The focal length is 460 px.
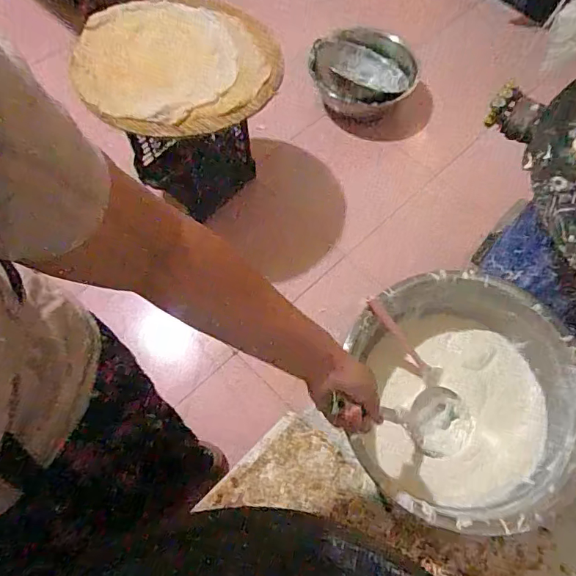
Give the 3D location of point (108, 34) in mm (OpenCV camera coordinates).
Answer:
(-465, -658, 1274)

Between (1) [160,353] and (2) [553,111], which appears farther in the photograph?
(1) [160,353]

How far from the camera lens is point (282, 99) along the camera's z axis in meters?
1.836

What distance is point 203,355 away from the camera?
4.681 feet

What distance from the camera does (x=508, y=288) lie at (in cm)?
74.2

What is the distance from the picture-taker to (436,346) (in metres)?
0.788

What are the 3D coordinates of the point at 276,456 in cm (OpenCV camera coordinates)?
(-1.7, 27.4, 73.3)

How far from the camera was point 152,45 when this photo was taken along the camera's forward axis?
127.1cm

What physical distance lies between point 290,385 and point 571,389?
32.79 inches

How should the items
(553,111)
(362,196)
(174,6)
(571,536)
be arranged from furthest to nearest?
(362,196) → (174,6) → (553,111) → (571,536)

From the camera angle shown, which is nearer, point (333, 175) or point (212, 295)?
point (212, 295)

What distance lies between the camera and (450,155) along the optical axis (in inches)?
69.34

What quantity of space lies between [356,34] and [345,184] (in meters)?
0.597

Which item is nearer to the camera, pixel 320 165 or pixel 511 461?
pixel 511 461

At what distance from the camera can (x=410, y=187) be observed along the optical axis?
1776mm

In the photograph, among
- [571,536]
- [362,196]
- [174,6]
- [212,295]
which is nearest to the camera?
[212,295]

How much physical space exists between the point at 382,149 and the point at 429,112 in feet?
0.720

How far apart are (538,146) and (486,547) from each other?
0.686 metres

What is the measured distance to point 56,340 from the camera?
55.7 cm

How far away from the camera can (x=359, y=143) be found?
6.072ft

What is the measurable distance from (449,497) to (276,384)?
780 mm

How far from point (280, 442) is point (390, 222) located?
1253mm

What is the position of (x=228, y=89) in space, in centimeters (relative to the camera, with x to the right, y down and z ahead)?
(-15.2, -51.2, 124.1)
